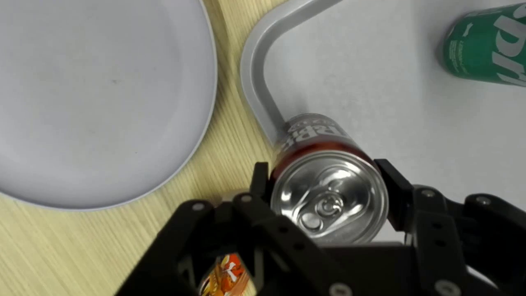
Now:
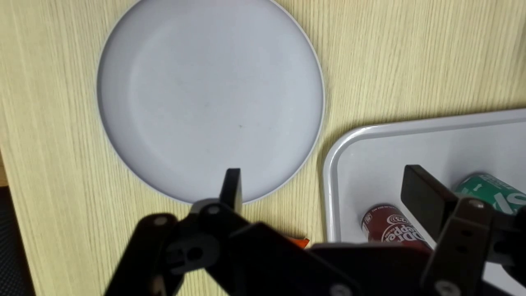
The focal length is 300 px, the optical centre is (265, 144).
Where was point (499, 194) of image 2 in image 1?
[501, 17]
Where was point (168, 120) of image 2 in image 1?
[19, 110]
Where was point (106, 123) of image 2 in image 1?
out of view
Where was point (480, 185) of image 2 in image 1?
[470, 25]
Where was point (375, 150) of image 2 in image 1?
[307, 41]
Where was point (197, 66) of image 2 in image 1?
[16, 20]
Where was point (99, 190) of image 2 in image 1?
out of view
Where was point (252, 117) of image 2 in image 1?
[123, 61]
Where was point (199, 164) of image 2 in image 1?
[89, 153]
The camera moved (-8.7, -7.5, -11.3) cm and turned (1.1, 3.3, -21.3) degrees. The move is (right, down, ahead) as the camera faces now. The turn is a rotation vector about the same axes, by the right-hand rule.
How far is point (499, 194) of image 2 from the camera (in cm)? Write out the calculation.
Same point in image 1: (501, 17)
Lens distortion: small
Without the rotation = (501, 17) rotated by (-1.1, -3.3, 21.3) degrees = (500, 115)
Parallax in y = 115 - 194 = -79 px
Pixels from centre = 115 - 144 = -29 px
Depth = (focal length * move down - pixels from centre * move ahead) / parallax = (300 * (-7.5) - (-29) * (-11.3)) / (-79) = (-2250 - 327.7) / (-79) = -2577.7 / (-79) = 32.6 cm
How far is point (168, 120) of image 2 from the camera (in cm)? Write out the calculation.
Same point in image 1: (19, 110)
Lens distortion: small
Without the rotation = (19, 110) rotated by (-1.1, -3.3, 21.3) degrees = (20, 20)
Parallax in x = 20 - 168 = -148 px
Pixels from centre = 20 - 265 = -245 px
Depth = (focal length * move right - pixels from centre * move ahead) / parallax = (300 * (-8.7) - (-245) * (-11.3)) / (-148) = (-2610 - 2768.5) / (-148) = -5378.5 / (-148) = 36.3 cm
